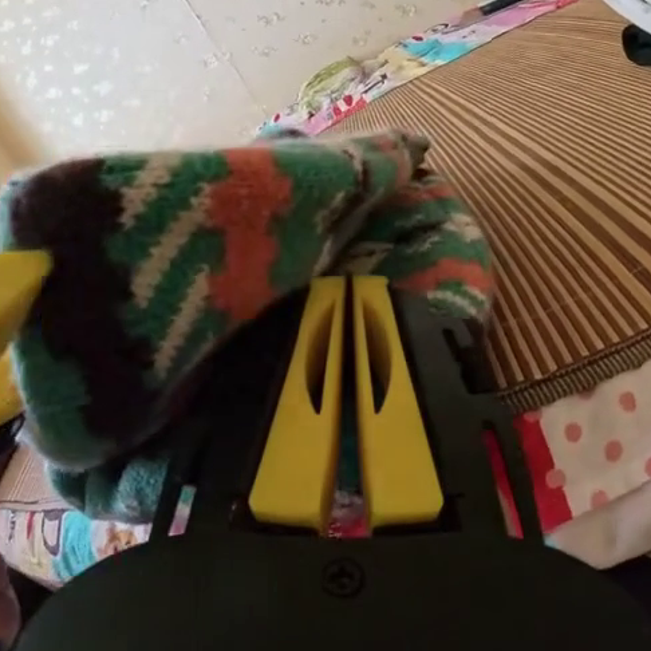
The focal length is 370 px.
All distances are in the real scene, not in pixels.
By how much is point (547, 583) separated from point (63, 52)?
7.453 feet

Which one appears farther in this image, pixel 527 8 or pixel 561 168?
pixel 527 8

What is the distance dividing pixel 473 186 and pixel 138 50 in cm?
180.7

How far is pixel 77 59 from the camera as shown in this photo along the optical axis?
131.1 cm

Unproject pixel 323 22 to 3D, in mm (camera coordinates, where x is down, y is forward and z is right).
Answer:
(-1254, 1245, -21)

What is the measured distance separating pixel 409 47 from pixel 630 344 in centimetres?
146.0

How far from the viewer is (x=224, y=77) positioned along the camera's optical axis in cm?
141.9

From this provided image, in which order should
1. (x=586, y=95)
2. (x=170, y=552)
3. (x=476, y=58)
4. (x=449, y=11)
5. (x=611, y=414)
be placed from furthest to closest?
(x=449, y=11)
(x=476, y=58)
(x=586, y=95)
(x=611, y=414)
(x=170, y=552)

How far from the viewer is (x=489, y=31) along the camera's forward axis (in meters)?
0.743

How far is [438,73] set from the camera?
2.269 ft

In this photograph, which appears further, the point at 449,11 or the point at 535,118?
the point at 449,11

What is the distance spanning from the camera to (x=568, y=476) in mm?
135

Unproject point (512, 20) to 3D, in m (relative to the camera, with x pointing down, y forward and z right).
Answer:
(-0.814, 0.723, 0.505)

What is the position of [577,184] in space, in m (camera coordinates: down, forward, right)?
(-0.106, 0.237, 0.196)

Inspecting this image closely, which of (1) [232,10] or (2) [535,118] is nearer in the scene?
(2) [535,118]

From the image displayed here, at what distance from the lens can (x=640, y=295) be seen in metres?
0.157

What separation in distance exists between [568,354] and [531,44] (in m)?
0.690

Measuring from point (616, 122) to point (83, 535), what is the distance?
62.9 cm

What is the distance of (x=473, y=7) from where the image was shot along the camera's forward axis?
112.8cm

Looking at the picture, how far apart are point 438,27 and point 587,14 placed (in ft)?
2.884

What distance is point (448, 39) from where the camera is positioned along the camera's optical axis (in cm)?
91.7

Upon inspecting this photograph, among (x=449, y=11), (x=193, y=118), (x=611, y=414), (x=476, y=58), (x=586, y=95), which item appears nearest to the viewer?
(x=611, y=414)

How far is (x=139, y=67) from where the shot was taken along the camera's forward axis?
1.372 meters
